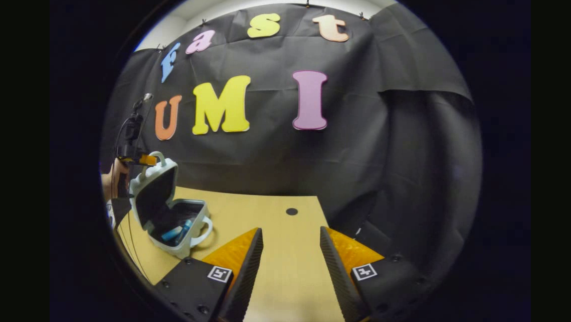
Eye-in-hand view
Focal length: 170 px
depth of point [264, 277]
Answer in cm. Tell me briefly.
=> About 34.6 centimetres from the camera.
From where this photo was taken, how far away is point [301, 207] (cm)? Tell me briefly.
=> Depth: 76.0 centimetres.
Point [370, 287] and point [208, 69]: which one is nearer to the camera? Tell me briefly.
=> Should be point [370, 287].
Range to the black cloth wall at [370, 146] (cm)? Tell me briefly.
=> Somewhere near 77.1 centimetres.
I want to know how far the black cloth wall at [370, 146] is from point [264, 277]. Answer in cm. Tell me briefly.
=> Close to 79.6 centimetres.
